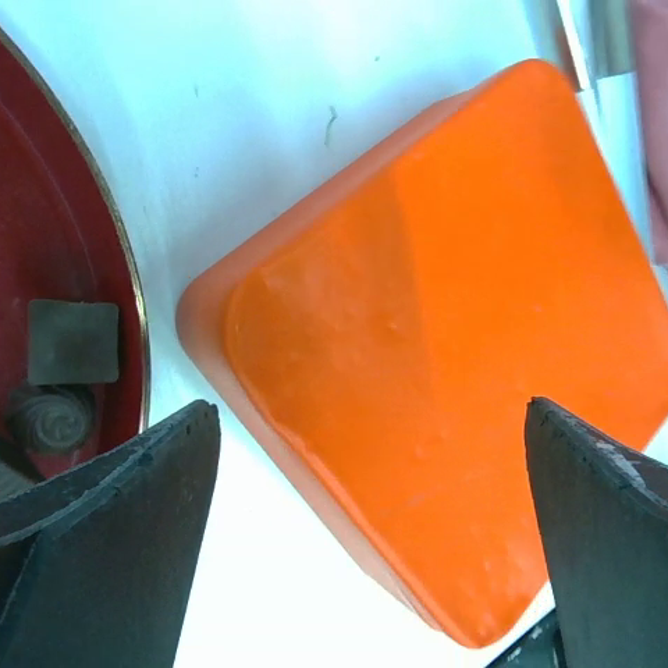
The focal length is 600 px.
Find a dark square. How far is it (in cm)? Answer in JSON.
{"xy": [71, 326], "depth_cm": 19.7}
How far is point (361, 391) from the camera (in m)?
0.210
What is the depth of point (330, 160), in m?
0.263
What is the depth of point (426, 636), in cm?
32.0
